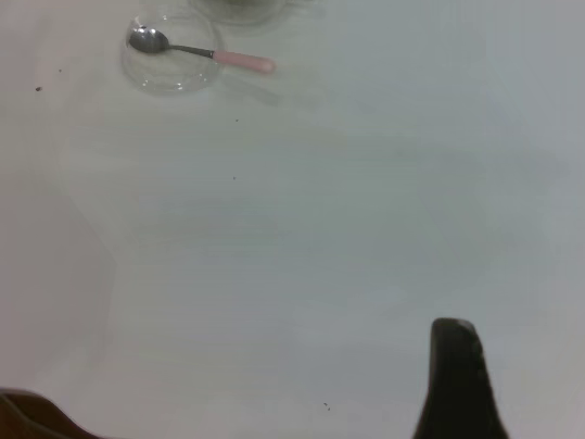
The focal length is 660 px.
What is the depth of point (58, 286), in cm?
47.3
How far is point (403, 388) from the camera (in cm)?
45.1
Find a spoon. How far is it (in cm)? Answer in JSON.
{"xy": [145, 39], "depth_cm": 57.4}
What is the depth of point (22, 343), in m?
0.45
